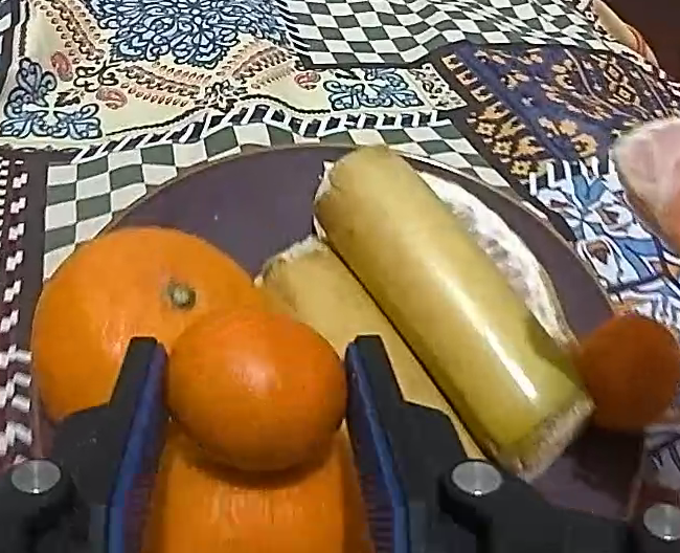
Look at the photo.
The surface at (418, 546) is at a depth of 3.0 in.
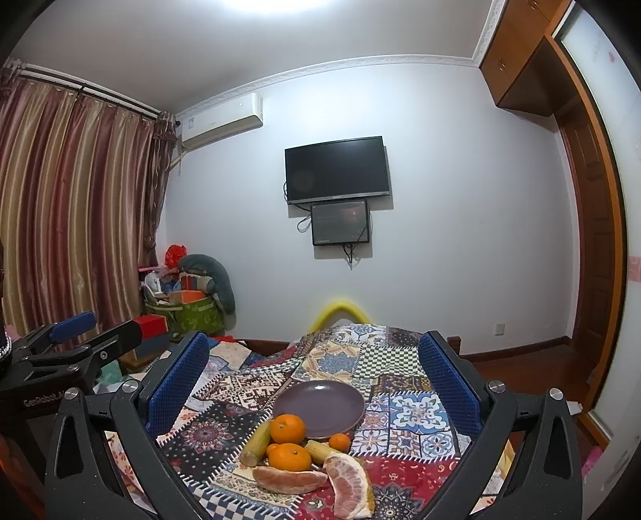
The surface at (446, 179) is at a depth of 58.5 in.
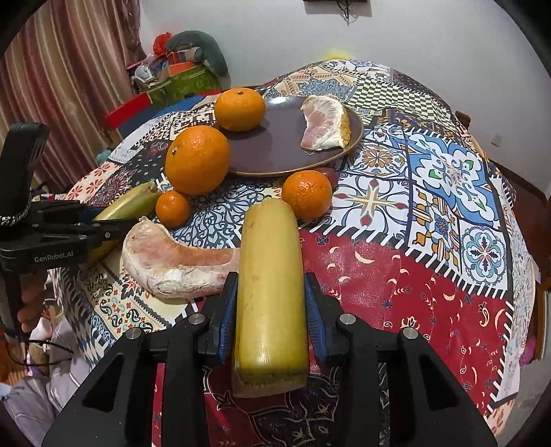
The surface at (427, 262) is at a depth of 4.5 in.
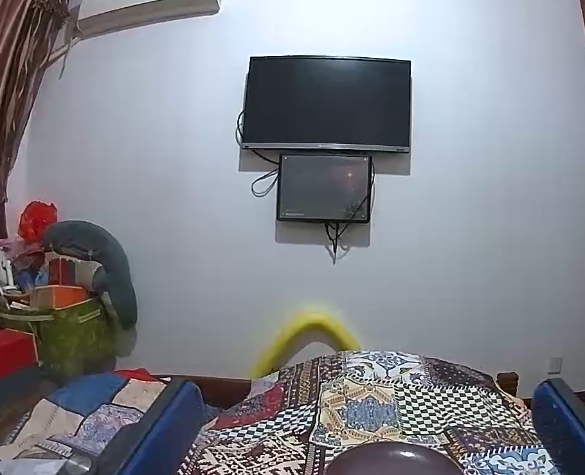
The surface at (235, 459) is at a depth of 20.0 in.
